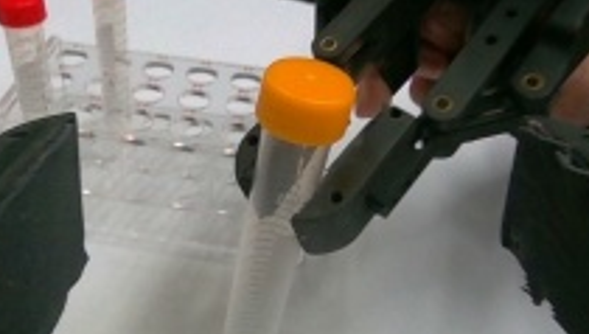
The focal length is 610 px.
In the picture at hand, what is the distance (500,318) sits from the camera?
0.319 meters

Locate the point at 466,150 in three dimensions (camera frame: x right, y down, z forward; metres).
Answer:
(0.116, -0.012, 0.427)

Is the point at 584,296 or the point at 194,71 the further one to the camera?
the point at 194,71

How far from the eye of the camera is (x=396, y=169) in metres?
0.156

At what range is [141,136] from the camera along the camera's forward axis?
0.923 ft

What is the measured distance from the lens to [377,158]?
0.150 metres

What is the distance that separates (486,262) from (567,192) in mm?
271

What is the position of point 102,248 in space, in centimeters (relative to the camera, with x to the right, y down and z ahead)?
(-10.0, 4.2, 31.0)

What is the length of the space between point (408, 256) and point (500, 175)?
10.9 centimetres

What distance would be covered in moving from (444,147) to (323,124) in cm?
4.6

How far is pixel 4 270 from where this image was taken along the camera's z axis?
74 mm

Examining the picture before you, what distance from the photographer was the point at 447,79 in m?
0.159

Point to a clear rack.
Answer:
(169, 147)

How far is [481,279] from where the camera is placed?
13.26 inches

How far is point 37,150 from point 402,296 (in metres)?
0.261

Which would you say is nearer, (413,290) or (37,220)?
(37,220)

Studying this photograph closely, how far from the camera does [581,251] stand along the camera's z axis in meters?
0.088

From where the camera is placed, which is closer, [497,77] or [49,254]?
[49,254]
